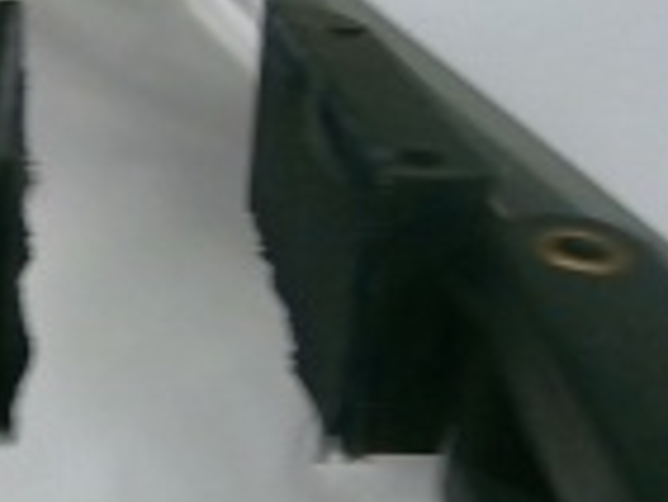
What's the extra depth of the spot at pixel 632,201 beyond the spot at pixel 324,87?
[1] 19.2 inches
[2] 5.0 inches
[3] 9.8 inches
[4] 2.6 inches

[2] 5.0 inches

What's the extra depth of the cloth at 144,343 beyond the spot at pixel 608,371?
[1] 8.2 inches
[2] 4.4 inches

[2] 4.4 inches

What's the extra depth of the spot at pixel 656,44 beyond the spot at pixel 324,258?
[1] 25.9 inches
[2] 5.8 inches
[3] 15.7 inches
[4] 9.5 inches

[2] 5.8 inches

